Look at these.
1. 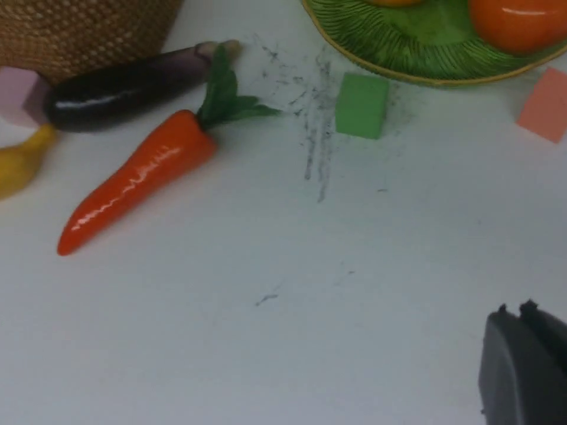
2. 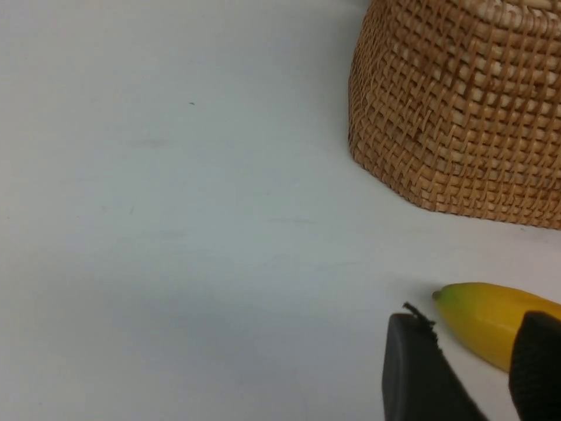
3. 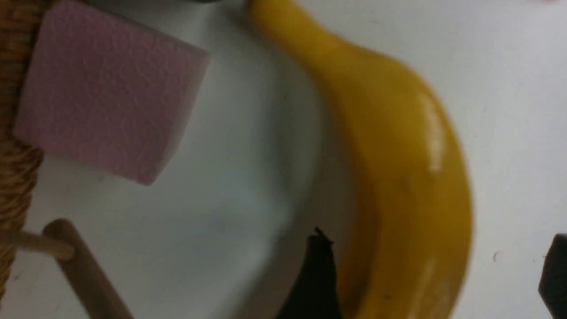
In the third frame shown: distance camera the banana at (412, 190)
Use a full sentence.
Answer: The camera depth at the banana at (412, 190) is 115 millimetres.
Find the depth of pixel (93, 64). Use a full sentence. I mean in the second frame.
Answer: The depth of pixel (93, 64) is 357 millimetres.
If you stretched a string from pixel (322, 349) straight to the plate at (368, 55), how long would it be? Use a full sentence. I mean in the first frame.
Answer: The segment joining pixel (322, 349) and the plate at (368, 55) has a length of 248 millimetres.
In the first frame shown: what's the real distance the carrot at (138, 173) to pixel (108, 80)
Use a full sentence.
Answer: The carrot at (138, 173) and pixel (108, 80) sit about 87 millimetres from each other.
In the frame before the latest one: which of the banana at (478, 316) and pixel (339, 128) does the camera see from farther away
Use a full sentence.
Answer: From the camera's viewpoint, the farther of the banana at (478, 316) and pixel (339, 128) is pixel (339, 128).
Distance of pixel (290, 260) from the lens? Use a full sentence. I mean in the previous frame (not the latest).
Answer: Pixel (290, 260) appears at a camera distance of 263 millimetres.
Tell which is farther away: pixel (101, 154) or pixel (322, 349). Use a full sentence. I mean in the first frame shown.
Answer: Between pixel (101, 154) and pixel (322, 349), the greater distance from the camera belongs to pixel (101, 154).
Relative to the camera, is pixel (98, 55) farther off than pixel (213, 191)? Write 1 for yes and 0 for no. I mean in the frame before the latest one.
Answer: 1
